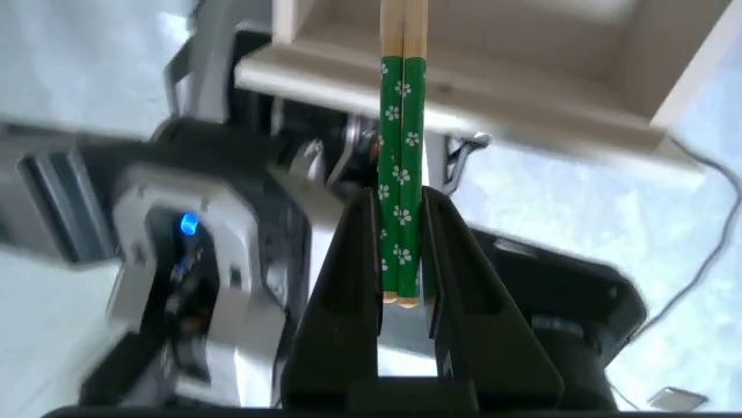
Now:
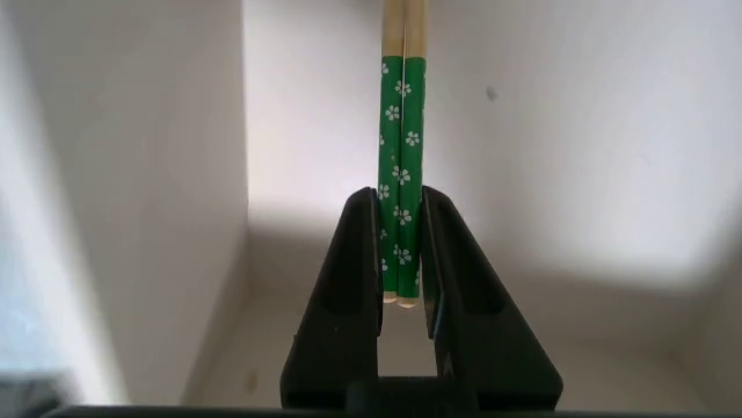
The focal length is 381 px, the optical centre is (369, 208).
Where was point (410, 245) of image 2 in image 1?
moved
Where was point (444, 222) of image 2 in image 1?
on the gripper
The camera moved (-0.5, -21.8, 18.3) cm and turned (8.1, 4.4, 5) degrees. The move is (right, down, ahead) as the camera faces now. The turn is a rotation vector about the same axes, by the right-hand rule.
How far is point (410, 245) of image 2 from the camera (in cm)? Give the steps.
In image 1: it moved, so can't triangulate
Depth ≈ 11.6 cm
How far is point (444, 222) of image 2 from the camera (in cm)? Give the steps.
In image 1: it moves with the camera, so can't triangulate
Depth ≈ 10.9 cm
